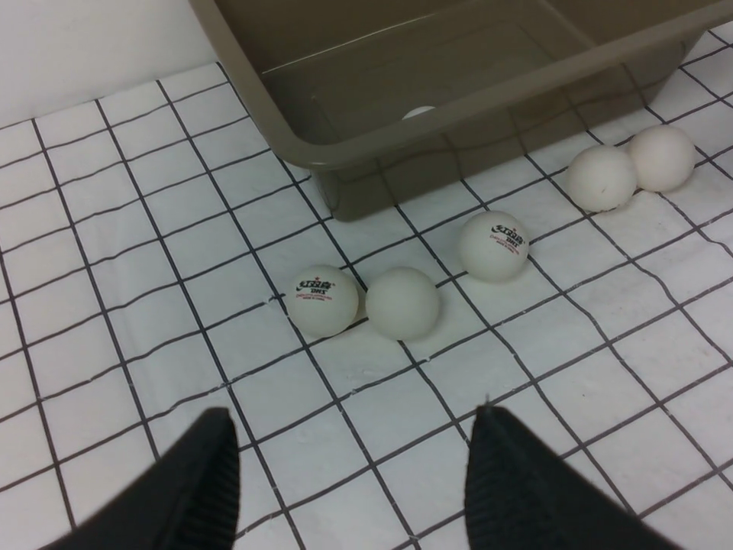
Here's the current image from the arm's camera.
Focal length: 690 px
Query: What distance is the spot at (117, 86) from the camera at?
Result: about 51.9 cm
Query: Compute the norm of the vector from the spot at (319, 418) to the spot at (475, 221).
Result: about 13.8 cm
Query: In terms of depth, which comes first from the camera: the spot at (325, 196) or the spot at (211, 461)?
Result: the spot at (211, 461)
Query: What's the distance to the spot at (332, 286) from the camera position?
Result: about 35.7 cm
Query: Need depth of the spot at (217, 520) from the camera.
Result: about 10.0 cm
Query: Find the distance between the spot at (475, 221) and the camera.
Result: about 38.7 cm
